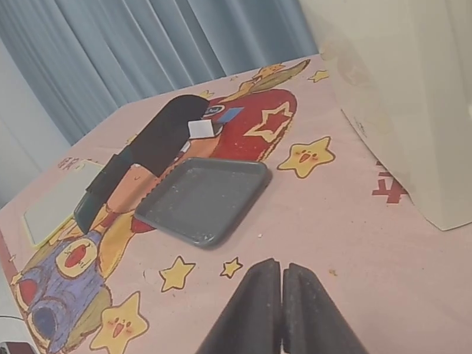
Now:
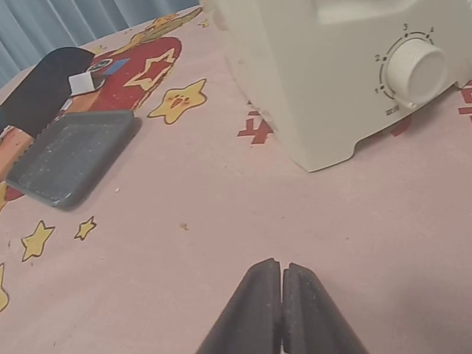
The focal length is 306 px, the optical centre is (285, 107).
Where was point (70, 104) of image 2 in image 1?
[189, 147]
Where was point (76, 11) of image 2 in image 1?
[173, 52]
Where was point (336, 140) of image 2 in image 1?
[468, 206]
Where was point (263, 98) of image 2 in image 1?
[409, 169]
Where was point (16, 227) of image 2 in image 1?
[150, 258]
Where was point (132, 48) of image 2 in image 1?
[242, 96]
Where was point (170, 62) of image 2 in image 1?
[288, 116]
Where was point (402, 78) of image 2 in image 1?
out of view
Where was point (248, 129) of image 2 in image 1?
[381, 189]
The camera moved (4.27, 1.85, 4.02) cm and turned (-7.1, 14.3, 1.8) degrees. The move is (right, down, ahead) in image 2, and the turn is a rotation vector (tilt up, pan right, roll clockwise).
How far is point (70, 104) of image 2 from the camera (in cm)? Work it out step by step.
In image 1: (189, 147)
Lens distortion: too large to triangulate
Estimated depth ~ 37.4 cm
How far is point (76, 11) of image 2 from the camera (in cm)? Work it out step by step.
In image 1: (173, 52)
Lens distortion: too large to triangulate
Estimated depth ~ 120.0 cm
